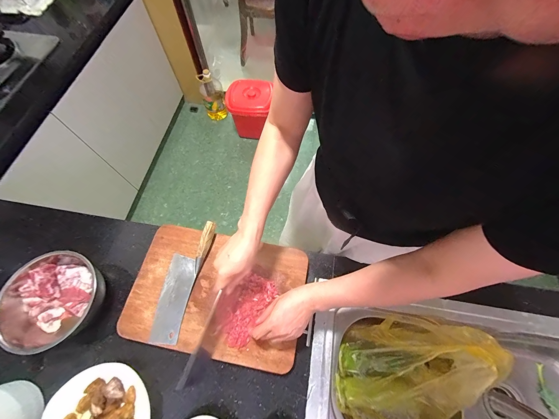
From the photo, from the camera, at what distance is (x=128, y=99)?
126.7 cm

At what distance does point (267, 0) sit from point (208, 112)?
0.86m

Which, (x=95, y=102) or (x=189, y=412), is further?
(x=95, y=102)

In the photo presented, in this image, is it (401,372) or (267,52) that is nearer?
(401,372)

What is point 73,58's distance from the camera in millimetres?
929

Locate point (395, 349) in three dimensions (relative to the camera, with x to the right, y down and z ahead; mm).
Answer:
(253, 306, 522)

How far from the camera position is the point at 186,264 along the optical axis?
1.911 feet

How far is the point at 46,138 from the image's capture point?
86.1 centimetres

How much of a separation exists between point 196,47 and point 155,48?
232 millimetres

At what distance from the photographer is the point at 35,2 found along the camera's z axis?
0.99 metres

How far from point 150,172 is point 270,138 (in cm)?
137.2

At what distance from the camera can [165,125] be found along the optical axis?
1622 millimetres

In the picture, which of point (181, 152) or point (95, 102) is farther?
point (181, 152)

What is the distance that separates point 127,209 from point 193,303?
111.2cm

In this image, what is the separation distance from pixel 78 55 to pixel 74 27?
0.45 meters

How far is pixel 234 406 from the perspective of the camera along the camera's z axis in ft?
1.60

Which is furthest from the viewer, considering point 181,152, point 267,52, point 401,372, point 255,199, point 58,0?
point 267,52

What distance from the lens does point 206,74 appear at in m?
1.47

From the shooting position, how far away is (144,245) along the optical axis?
2.116 feet

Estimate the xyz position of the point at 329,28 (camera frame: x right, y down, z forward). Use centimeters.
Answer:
(4.8, -17.5, 23.1)

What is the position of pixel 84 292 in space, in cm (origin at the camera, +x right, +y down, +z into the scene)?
(-45.5, 19.3, 55.8)

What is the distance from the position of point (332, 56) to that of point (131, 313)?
24.43 inches

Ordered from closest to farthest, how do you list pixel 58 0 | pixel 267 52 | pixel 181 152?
pixel 58 0 < pixel 181 152 < pixel 267 52
